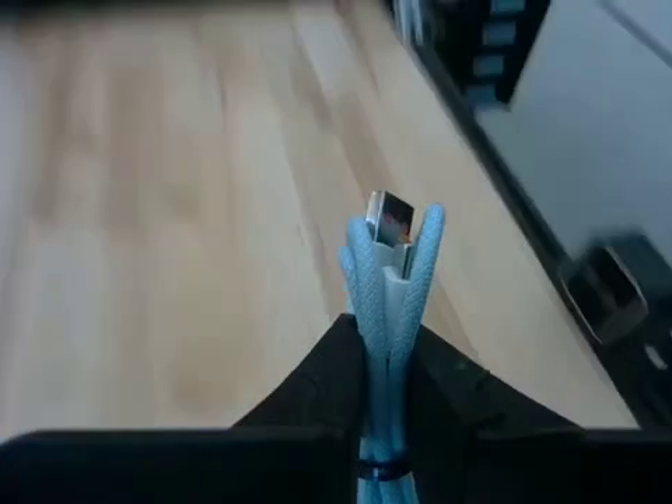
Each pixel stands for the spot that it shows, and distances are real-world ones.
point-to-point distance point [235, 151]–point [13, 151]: 16.2 centimetres
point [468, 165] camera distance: 34.9 centimetres
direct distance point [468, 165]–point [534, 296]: 11.7 centimetres
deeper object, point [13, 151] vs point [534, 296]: Point [13, 151]
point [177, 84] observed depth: 38.9 centimetres
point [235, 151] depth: 34.3 centimetres
